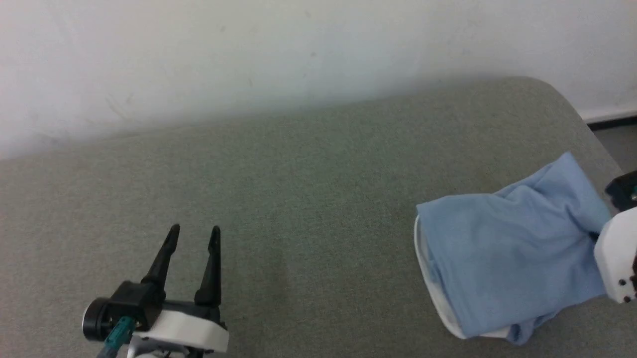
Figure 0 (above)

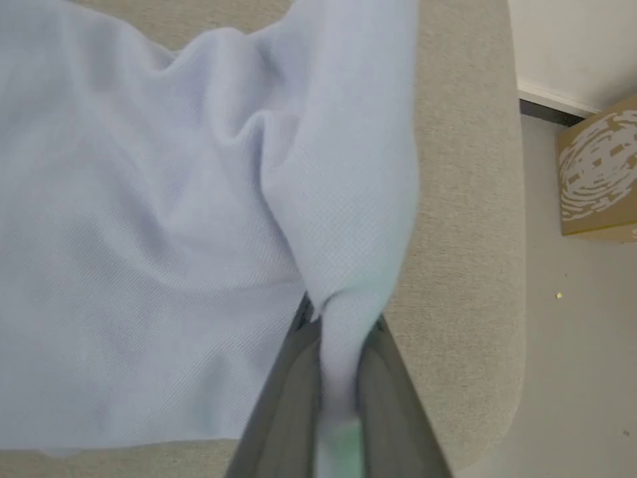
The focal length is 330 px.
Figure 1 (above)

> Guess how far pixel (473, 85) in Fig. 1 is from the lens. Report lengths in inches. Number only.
10.4
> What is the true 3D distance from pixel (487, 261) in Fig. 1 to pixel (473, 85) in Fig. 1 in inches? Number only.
5.9
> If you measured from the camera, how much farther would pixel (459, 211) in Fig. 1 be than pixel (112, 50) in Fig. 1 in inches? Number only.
2.4
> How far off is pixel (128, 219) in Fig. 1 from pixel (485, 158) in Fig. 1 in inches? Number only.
9.6
